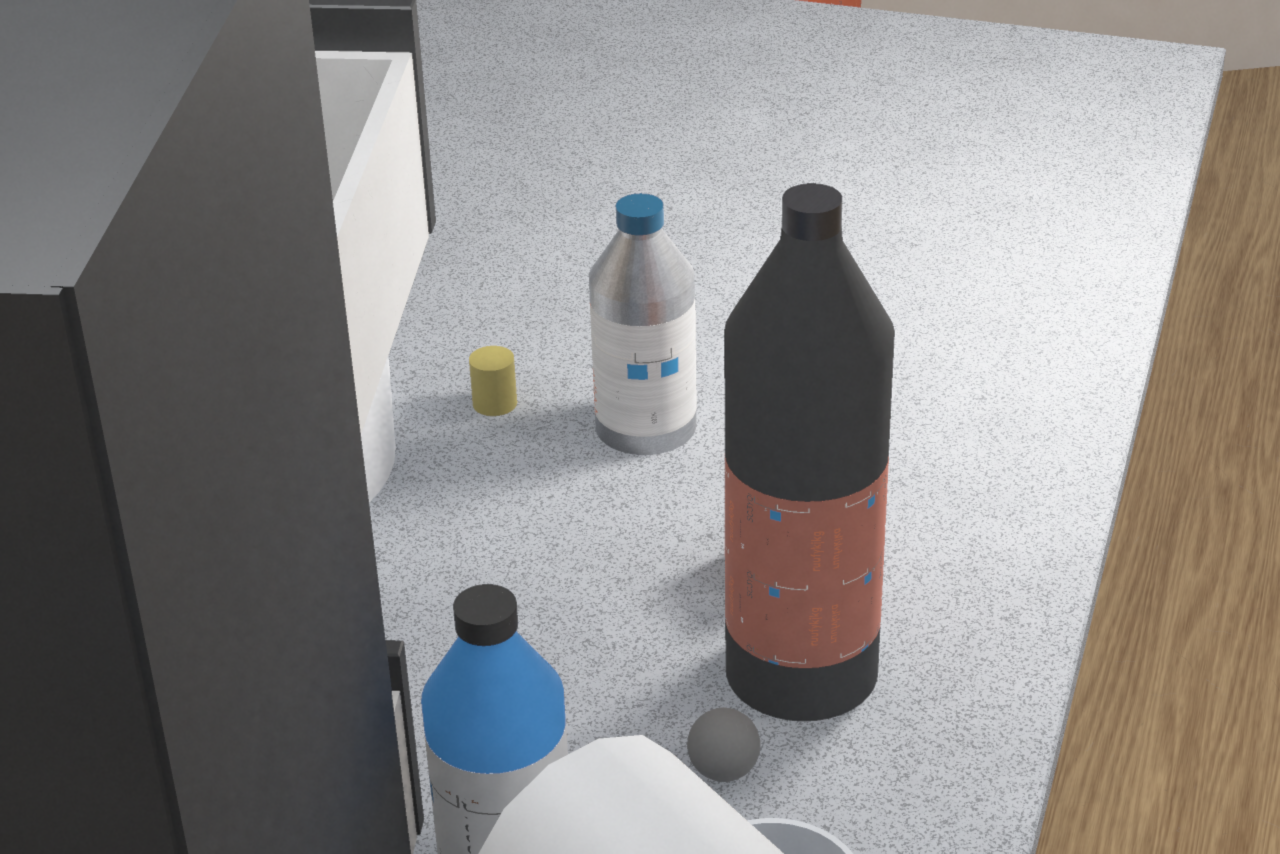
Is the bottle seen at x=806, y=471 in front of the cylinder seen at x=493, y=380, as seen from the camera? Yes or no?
yes
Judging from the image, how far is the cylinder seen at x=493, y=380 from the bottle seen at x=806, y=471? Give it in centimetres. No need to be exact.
Close to 38 cm.
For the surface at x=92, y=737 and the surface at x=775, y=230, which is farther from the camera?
My answer is the surface at x=775, y=230.
